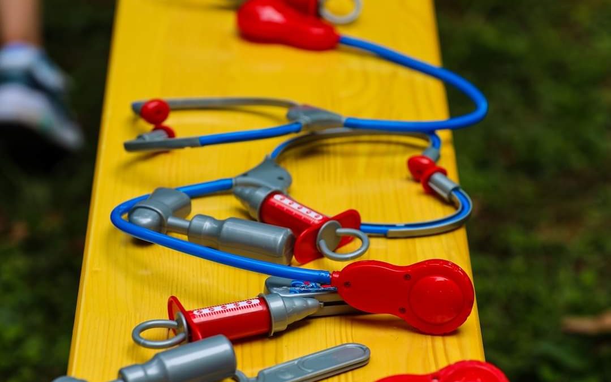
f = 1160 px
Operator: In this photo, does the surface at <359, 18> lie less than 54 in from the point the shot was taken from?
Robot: yes
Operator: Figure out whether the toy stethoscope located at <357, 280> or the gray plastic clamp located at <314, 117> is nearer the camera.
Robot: the toy stethoscope
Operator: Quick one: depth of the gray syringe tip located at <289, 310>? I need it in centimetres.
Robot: 68.3 cm
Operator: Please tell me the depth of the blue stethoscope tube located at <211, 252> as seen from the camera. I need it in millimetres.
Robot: 715 mm
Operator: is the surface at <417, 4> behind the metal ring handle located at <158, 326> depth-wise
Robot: yes
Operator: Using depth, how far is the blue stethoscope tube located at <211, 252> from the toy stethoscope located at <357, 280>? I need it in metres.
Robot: 0.094 m
